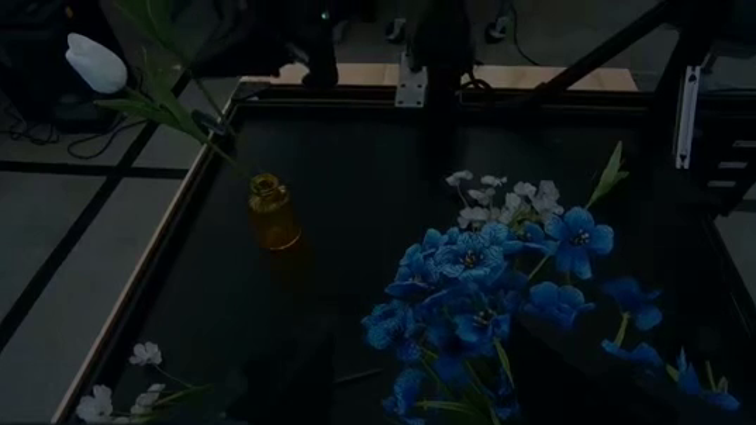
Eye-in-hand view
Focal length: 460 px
In real life, the amber vase is about 101 mm long.
The estimated width of the amber vase is 53 mm.
